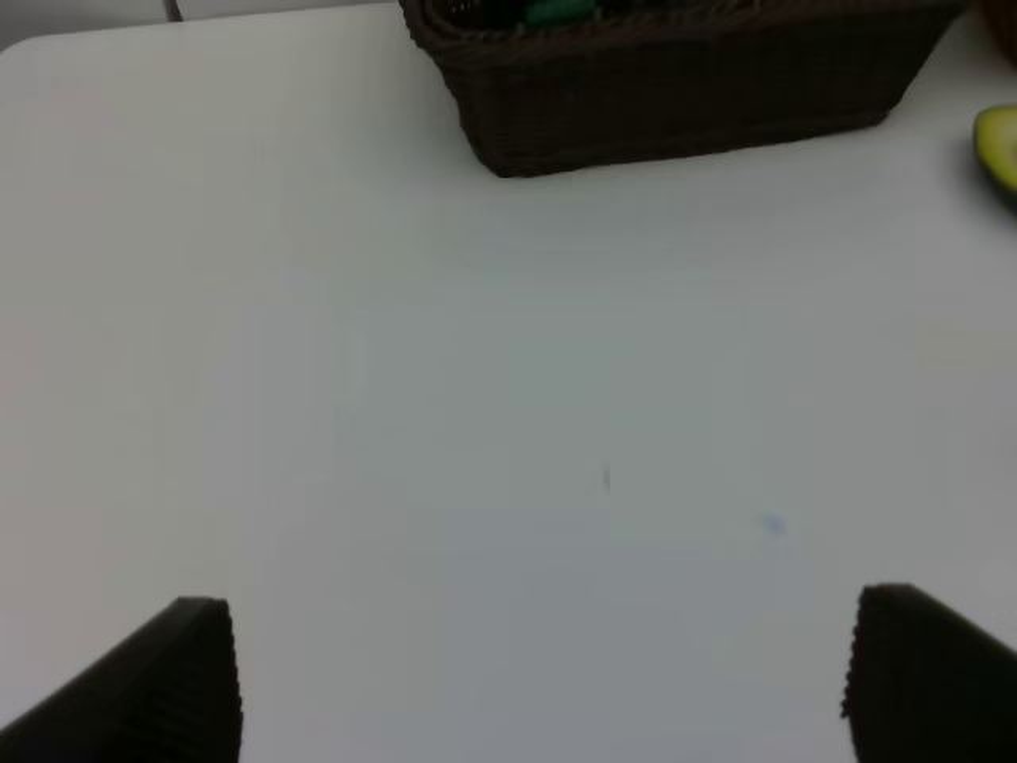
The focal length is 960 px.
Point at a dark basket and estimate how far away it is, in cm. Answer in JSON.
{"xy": [668, 96], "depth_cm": 49.5}
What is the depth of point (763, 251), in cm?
49.9
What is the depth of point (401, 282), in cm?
49.0
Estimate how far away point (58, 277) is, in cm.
49.4
